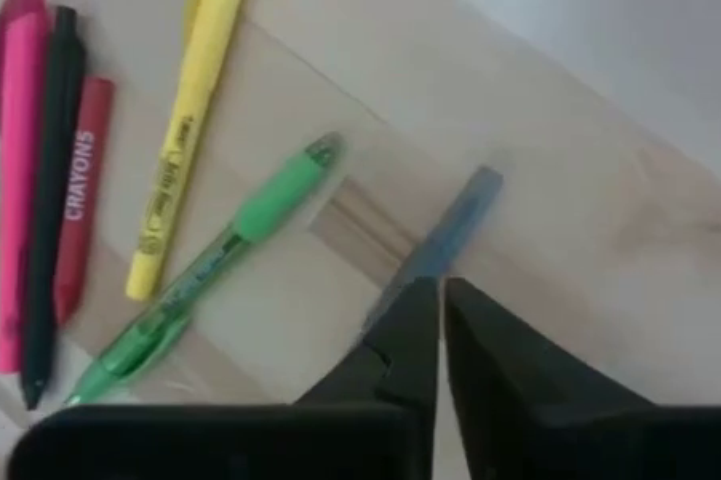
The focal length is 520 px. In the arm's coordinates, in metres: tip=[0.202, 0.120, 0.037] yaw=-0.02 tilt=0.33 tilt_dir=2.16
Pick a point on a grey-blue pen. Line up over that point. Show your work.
Grey-blue pen: at (440, 242)
Spot straight below the gripper: (458, 252)
Offset right in the picture ≈ -0.005 m
Offset up in the picture ≈ 0.003 m
Picture right, in the arm's axes = (cos(yaw), sin(yaw)) = (cos(-0.02), sin(-0.02)) = (1.000, -0.020)
Picture up, in the arm's axes = (-sin(yaw), cos(yaw)) = (0.020, 1.000)
Move = offset right × picture right + offset up × picture up = -0.005 × (1.000, -0.020) + 0.003 × (0.020, 1.000) = (-0.005, 0.003) m
Goal = tip + move = (0.202, 0.120) + (-0.005, 0.003) = (0.197, 0.123) m
Length of the move = √((-0.005)² + 0.003²) = 0.006 m
Lined up before moving (within 0.02 m)? 0.006 < 0.02, so yes
